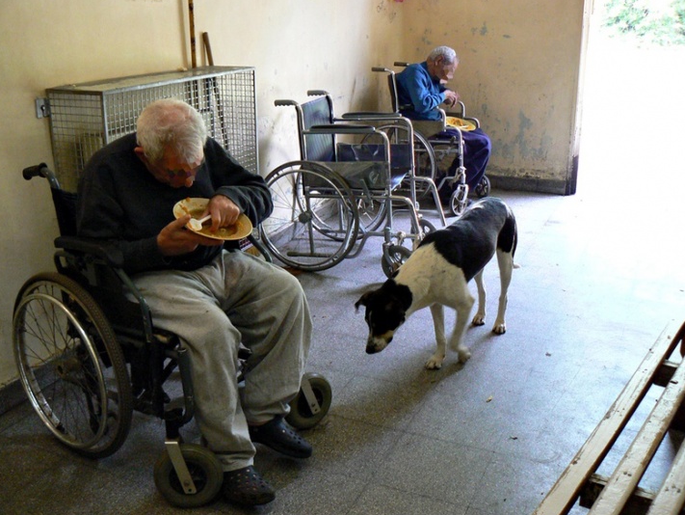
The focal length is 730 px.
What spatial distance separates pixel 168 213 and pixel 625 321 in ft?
6.69

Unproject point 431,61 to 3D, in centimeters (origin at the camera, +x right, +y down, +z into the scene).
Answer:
(56, -123, 458)

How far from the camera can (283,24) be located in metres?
3.84

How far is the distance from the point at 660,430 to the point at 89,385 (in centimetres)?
157

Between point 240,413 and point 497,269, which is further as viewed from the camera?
point 497,269

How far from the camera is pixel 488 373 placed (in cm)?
273

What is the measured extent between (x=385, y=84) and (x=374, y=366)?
9.32 ft

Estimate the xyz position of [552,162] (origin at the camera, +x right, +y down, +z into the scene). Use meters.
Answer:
(1.46, -0.66, 5.09)

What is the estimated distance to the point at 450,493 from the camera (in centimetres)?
208

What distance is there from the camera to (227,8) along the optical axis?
337 cm

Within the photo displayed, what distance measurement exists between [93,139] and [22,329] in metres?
0.71

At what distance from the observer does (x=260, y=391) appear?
2.13m

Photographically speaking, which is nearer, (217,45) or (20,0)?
(20,0)

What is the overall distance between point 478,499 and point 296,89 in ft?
8.63

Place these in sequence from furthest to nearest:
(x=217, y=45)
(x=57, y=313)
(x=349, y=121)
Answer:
(x=349, y=121), (x=217, y=45), (x=57, y=313)

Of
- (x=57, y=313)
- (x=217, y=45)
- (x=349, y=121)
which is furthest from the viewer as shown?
(x=349, y=121)

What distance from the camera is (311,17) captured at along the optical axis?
409 centimetres

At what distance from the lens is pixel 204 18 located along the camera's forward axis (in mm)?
3206

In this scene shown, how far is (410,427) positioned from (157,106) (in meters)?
1.28

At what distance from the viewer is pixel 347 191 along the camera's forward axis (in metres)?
3.40

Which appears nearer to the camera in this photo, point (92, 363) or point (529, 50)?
point (92, 363)

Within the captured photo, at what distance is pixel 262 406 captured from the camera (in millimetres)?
2137

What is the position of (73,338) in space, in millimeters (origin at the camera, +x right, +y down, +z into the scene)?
(-791, 240, 2150)
